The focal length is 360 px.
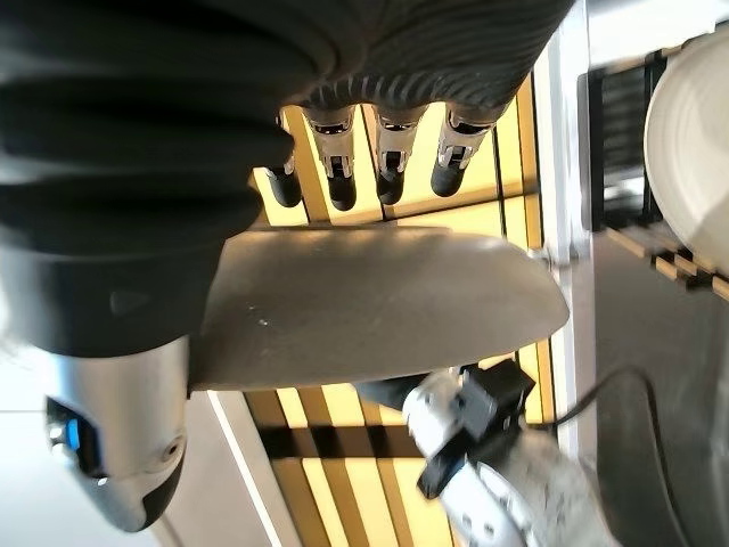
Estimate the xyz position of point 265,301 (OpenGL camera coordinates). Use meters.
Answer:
(-0.024, -0.003, -0.102)

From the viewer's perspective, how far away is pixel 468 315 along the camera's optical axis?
108 millimetres

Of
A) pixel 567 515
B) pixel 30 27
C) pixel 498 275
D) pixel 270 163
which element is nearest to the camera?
pixel 30 27

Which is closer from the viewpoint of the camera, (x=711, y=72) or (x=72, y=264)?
(x=72, y=264)

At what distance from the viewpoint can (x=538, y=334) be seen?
0.11 meters

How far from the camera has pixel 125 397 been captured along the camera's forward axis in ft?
0.22

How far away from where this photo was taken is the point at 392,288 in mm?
109

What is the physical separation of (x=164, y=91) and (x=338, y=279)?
2.84 inches

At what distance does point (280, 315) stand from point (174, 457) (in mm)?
43

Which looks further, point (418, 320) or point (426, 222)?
point (426, 222)

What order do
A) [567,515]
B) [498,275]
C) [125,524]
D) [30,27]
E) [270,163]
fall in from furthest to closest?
[567,515]
[498,275]
[125,524]
[270,163]
[30,27]

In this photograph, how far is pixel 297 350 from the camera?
0.313 ft

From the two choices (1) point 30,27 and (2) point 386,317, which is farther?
(2) point 386,317

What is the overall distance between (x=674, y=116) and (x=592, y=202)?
5.89 inches

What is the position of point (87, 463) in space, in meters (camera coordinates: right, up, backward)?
(-0.052, -0.034, -0.069)

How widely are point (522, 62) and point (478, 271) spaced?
6.0 centimetres

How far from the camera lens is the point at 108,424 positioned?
67 millimetres

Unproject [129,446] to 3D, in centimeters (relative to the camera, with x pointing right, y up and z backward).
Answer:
(-4.5, -3.2, -7.2)

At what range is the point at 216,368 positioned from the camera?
92mm

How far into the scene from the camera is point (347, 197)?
0.17m

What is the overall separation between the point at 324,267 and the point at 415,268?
2.9cm

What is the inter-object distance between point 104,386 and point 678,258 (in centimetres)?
45.3

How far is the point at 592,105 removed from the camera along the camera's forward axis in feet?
1.31
